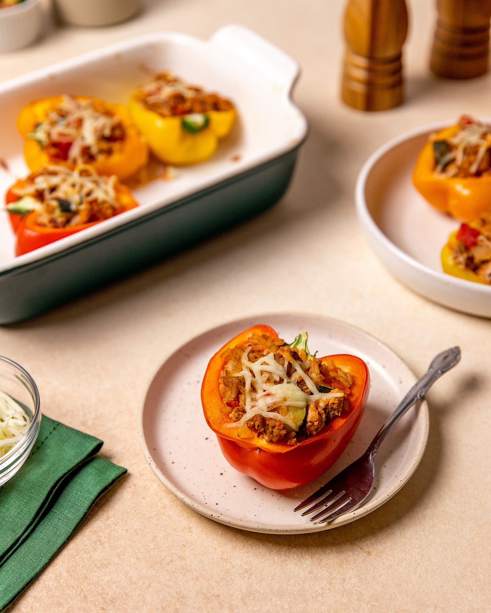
(1) Tell me how far into the scene the red stuffed bell pepper half at pixel 282,406 sits, measured from the camera. Measure in cm.
Solution: about 49.9cm
(2) I want the one farther from the camera, the yellow stuffed bell pepper half at pixel 81,135 or the metal fork at pixel 364,466.
Solution: the yellow stuffed bell pepper half
(3) Tell me the distance from the viewpoint to the white speckled plate at pixel 242,493. Measure in cm.
Solution: about 52.6cm
